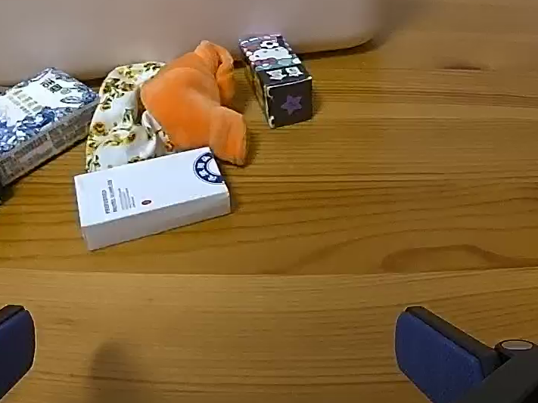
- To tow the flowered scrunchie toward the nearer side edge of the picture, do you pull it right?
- no
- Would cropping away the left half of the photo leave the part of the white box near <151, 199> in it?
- no
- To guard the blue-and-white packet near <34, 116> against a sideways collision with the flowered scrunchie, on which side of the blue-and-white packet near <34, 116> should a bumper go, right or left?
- right
